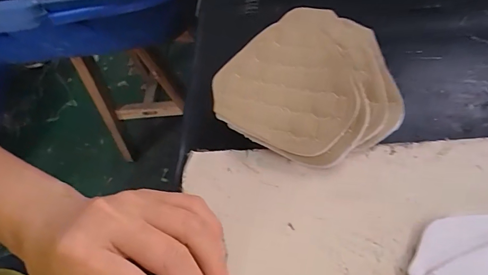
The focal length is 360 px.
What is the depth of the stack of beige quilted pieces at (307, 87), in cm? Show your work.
Edges: (212, 96), (402, 96)
True size ≈ 13.5 cm
Size in the image = 402 − 212 = 190 px
Depth = focal length × true size / size in the image = 360 × 13.5 / 190 = 25.6 cm
